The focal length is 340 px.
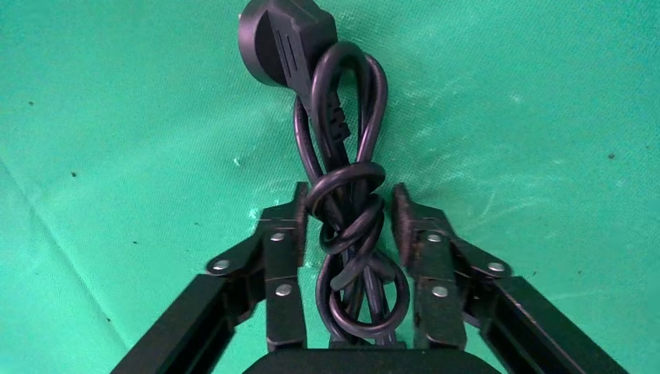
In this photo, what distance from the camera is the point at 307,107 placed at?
0.455 ft

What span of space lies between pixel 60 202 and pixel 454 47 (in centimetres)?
24.6

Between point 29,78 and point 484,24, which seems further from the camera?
point 29,78

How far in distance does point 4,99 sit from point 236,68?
146mm

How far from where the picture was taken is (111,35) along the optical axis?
17.0 cm

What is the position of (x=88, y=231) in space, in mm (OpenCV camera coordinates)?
(-158, 26, 218)

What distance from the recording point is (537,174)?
16.0 cm

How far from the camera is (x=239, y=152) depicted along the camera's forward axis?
7.11 inches

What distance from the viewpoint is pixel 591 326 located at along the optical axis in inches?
7.19

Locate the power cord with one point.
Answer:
(346,234)

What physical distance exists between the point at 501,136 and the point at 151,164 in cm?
18.6

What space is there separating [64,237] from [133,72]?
12.9 centimetres

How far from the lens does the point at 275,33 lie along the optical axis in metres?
0.13

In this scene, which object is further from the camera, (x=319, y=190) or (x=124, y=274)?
(x=124, y=274)

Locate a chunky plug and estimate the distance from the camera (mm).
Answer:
(283,39), 127 mm

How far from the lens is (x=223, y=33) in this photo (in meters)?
0.16

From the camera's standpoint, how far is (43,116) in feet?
0.64

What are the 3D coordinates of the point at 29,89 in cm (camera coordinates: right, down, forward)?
(-17.0, -5.7, 18.9)
